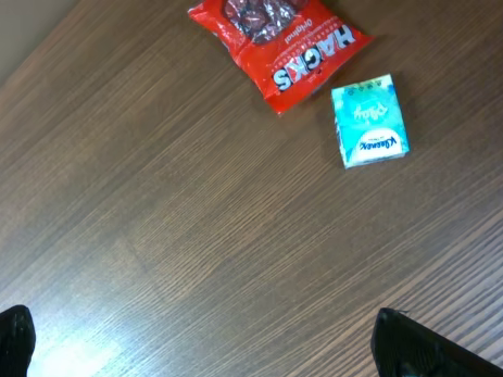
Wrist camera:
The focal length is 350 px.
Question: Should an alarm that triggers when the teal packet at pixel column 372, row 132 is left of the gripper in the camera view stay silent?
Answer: yes

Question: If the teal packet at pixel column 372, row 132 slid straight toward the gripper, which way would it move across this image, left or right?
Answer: left

